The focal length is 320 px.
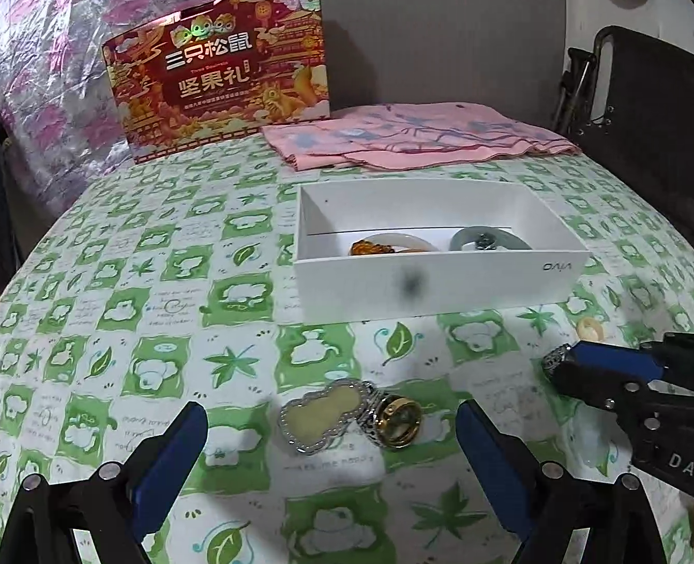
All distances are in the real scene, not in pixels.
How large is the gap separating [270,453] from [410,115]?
2.035 feet

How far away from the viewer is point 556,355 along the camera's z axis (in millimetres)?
153

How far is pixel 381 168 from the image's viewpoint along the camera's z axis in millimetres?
337

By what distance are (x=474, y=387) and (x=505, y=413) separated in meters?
0.021

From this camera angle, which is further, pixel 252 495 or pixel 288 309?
pixel 288 309

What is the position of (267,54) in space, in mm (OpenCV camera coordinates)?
(-125, -388, 423)

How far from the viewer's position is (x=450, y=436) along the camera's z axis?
12.8 cm

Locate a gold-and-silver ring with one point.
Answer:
(396,422)

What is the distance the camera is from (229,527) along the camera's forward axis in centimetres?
9.6

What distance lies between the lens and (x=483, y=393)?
0.471ft

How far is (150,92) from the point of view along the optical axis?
1.382ft

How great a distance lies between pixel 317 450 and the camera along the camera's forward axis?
0.125 m

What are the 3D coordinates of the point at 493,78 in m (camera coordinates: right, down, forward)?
(0.393, -0.554, 0.661)

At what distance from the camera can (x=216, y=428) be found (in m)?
0.131

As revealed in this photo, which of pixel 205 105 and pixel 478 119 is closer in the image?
pixel 205 105

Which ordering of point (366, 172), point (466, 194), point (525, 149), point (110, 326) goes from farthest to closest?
point (525, 149) → point (366, 172) → point (466, 194) → point (110, 326)

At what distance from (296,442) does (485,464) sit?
0.082 meters

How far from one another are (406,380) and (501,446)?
77 mm
